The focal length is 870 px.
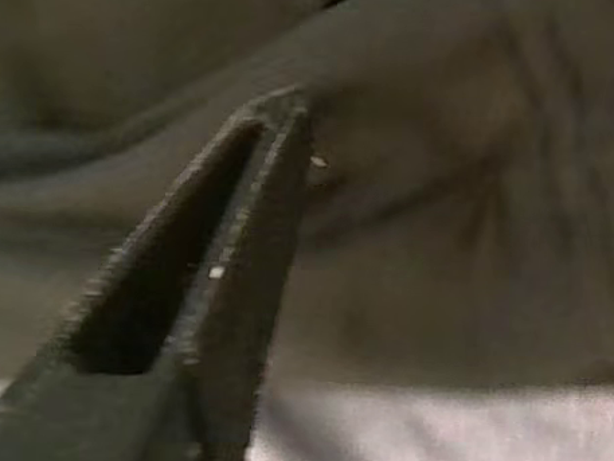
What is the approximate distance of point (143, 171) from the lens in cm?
16.3

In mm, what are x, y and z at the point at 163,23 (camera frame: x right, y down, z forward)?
(-25, -38, 166)

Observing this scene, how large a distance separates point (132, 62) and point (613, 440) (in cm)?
12.0

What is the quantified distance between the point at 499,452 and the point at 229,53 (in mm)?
100

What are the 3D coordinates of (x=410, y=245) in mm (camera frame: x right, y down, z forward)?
(18, 3, 152)

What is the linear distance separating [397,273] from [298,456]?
69 mm

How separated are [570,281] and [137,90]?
0.278ft

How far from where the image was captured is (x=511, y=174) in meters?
0.14

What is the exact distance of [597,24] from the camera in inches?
5.30

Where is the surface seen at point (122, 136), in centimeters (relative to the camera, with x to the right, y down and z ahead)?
(-3.2, -1.7, 16.7)

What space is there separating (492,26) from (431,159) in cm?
2.4

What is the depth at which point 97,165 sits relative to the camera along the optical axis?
167 millimetres

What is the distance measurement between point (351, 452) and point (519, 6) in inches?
4.33

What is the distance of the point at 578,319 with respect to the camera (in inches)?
5.81

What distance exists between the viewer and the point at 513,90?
13.5 centimetres

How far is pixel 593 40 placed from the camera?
0.14 m

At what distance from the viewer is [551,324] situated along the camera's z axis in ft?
0.49

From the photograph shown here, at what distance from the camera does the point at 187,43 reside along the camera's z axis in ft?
0.54
